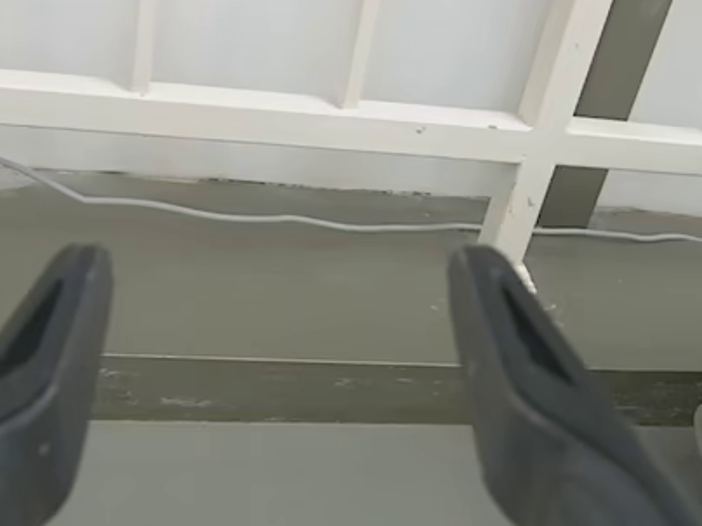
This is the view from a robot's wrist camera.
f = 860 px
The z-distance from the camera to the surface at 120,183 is 95.1 cm.
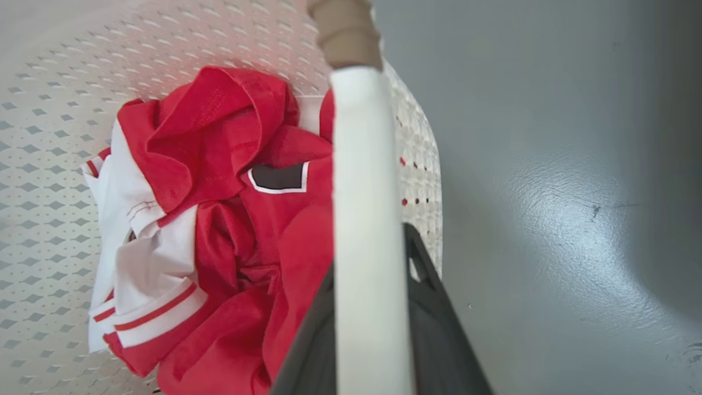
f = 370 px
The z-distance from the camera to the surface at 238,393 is 15.2 cm.
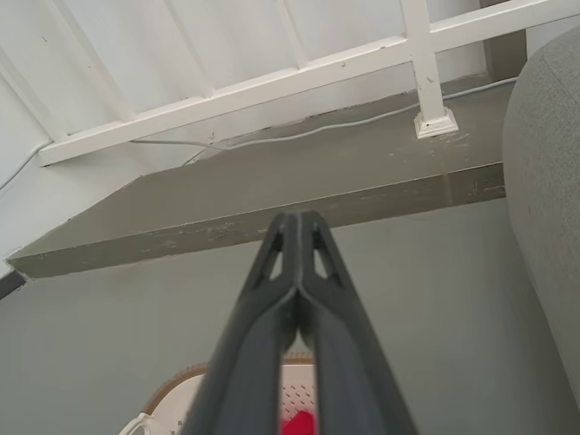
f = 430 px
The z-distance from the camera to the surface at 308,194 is 76.4 cm.
